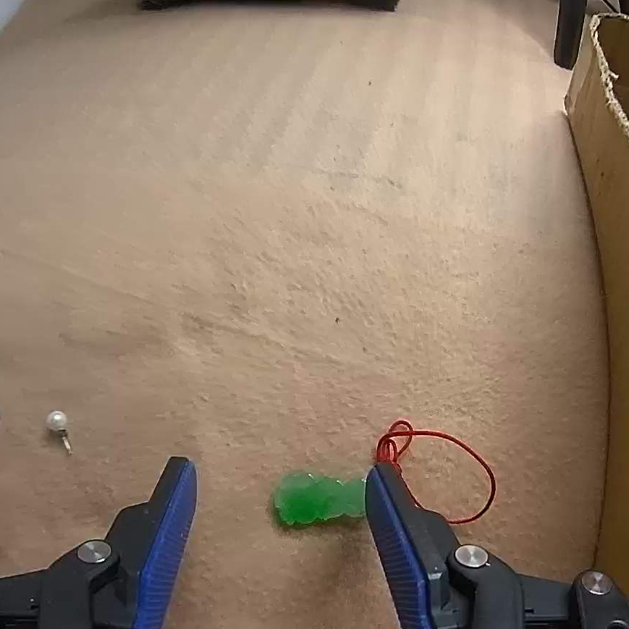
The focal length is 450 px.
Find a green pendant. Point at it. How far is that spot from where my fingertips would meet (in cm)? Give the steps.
Where the fingertips would meet: at (277, 474), depth ≈ 12.9 cm
Green pendant: at (304, 497), depth ≈ 13.7 cm
Forward = object depth - fingertip depth = 13.7 - 12.9 = 0.8 cm
Right of the fingertips ≈ 0.9 cm
Down from the fingertips ≈ 1.0 cm
Distance = √(forward² + right² + down²) = √(0.8² + 0.9² + 1.0²) = 1.6 cm
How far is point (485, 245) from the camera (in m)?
0.155
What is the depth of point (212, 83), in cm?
22.3
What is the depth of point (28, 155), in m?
0.240
